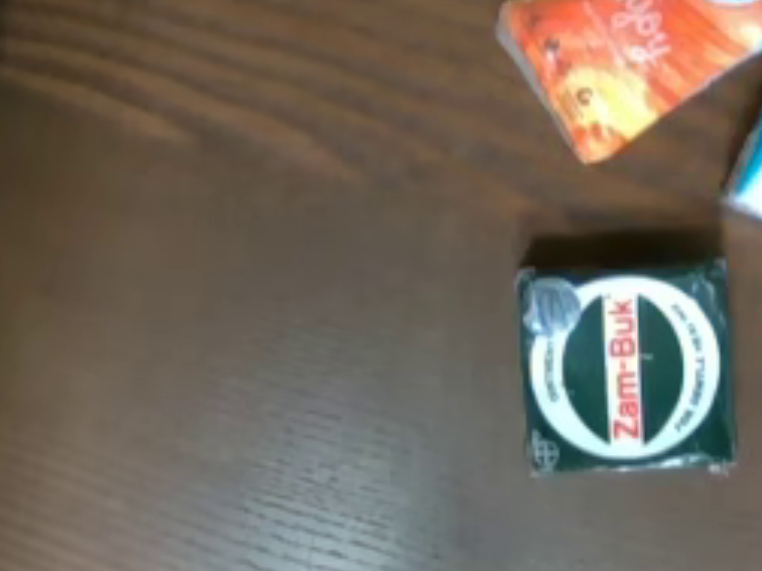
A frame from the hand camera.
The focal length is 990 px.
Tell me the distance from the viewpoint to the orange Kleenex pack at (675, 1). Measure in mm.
approximately 269mm
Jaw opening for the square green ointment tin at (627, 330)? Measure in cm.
approximately 6.0cm
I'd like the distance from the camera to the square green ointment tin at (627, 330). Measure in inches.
approximately 11.5in
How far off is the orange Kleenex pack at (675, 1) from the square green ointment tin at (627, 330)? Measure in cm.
approximately 9.3cm
